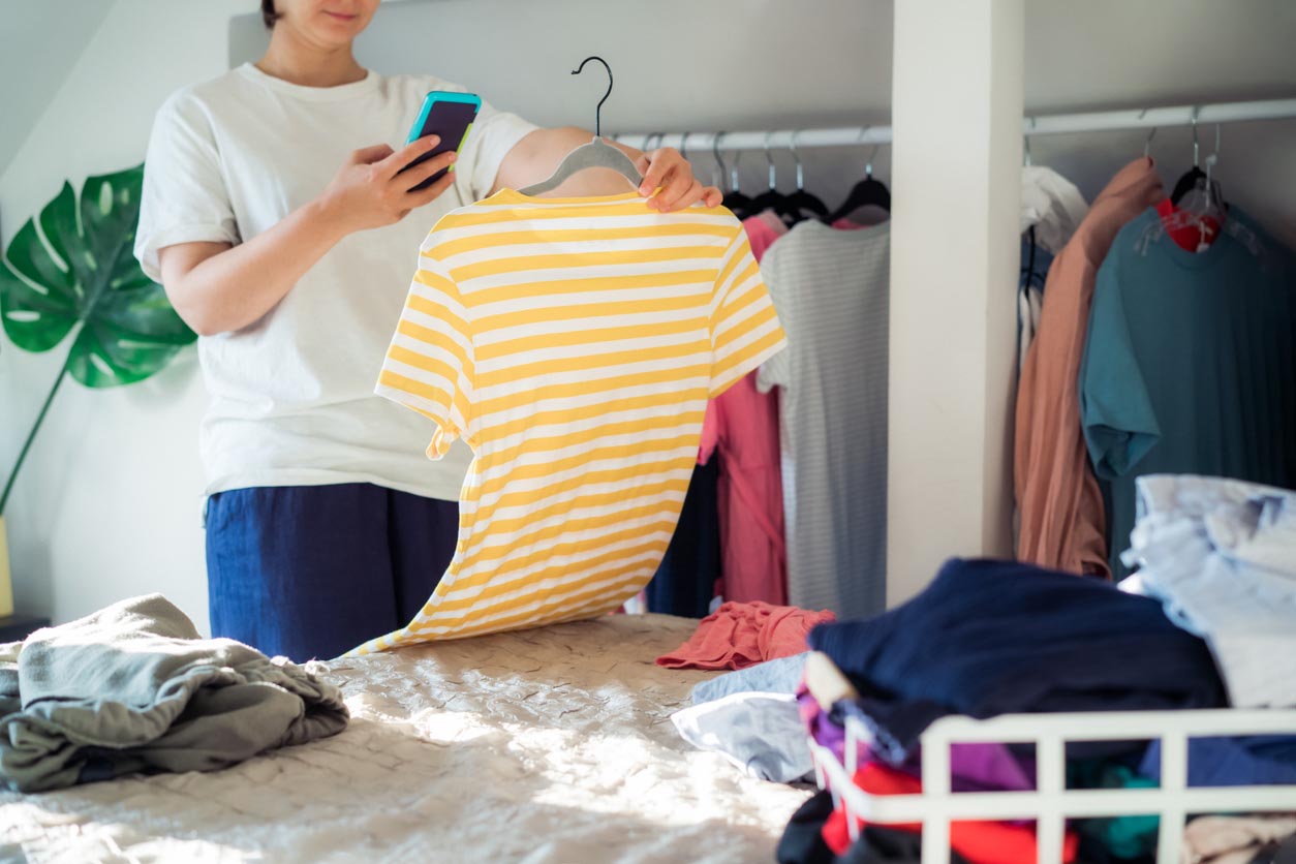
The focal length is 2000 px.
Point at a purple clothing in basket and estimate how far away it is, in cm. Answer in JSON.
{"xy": [963, 757], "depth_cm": 182.8}
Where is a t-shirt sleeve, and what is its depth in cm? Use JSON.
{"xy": [1113, 387], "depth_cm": 323.5}
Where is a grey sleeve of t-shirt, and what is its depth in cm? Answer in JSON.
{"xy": [785, 317], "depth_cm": 364.6}
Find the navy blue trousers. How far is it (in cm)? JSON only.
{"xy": [321, 563], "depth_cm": 293.1}
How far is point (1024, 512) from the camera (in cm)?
331.5
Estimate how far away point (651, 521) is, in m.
2.839
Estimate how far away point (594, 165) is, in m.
2.704
